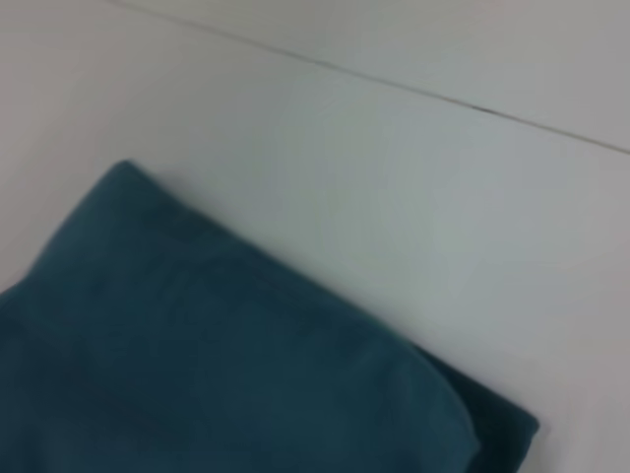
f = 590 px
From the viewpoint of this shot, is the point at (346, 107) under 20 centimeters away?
no
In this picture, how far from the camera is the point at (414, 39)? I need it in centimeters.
Somewhere near 40.4 centimeters.
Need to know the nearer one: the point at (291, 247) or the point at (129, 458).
The point at (129, 458) is in front.
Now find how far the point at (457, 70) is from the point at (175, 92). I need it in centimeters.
That's roughly 18.7 centimeters.
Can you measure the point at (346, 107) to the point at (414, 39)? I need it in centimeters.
The distance is about 7.1 centimeters.
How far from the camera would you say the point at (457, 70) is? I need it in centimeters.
Roughly 38.7 centimeters from the viewpoint.
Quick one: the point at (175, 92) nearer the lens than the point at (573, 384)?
no
